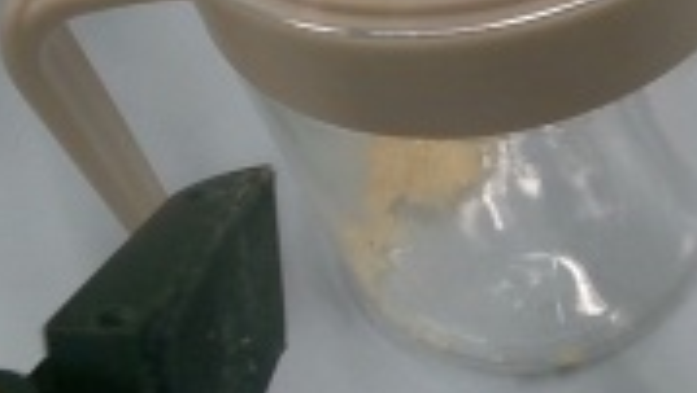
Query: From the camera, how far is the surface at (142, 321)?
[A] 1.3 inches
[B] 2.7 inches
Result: B
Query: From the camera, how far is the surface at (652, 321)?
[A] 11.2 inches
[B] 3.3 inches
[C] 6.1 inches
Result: C
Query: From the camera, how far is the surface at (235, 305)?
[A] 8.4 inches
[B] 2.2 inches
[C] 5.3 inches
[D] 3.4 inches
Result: D
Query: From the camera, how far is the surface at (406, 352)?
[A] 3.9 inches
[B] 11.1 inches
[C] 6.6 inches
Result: C
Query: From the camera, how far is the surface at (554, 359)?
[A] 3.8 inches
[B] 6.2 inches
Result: B
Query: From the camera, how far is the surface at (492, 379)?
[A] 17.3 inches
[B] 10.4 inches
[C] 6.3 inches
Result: C
